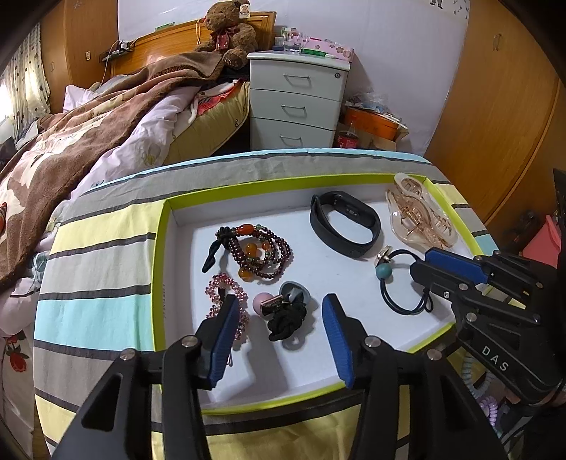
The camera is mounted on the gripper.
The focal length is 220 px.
> Range to the teal bead @ (383, 270)? [mm]
153 millimeters
> Give me the range from the camera to pixel (356, 100). [mm]
966 millimeters
> Find the distance between the black wristband @ (345, 221) and the camera. [mm]
194 millimeters
> Work out how far the striped cloth @ (99, 248) is from the camera's viewpoint. [mm]
159 millimeters
> Would you say pixel (414, 295) lies more than 200 millimeters from where the camera is?
No
